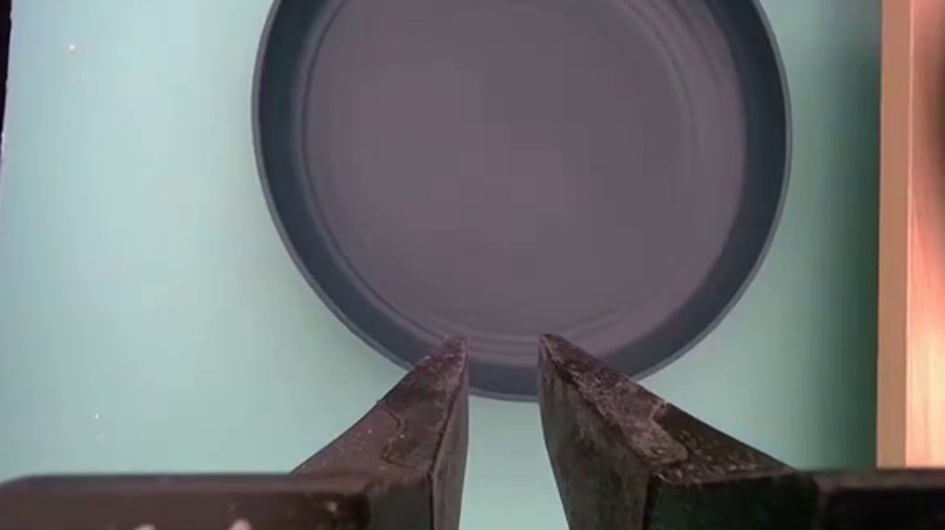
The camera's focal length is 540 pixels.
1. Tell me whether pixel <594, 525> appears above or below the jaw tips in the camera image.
below
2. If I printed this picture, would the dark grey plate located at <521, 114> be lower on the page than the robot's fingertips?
no
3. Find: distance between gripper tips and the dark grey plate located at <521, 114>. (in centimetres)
12.2 cm
